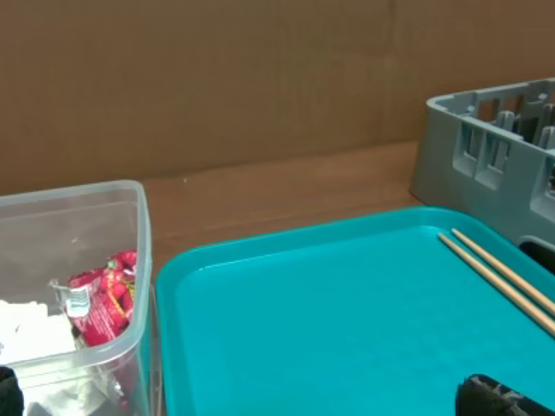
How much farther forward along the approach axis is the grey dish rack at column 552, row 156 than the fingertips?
0.260 m

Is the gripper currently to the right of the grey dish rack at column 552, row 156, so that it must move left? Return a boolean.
false

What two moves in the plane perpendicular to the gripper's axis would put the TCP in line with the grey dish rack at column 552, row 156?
0.234 m to the right and 0.026 m down

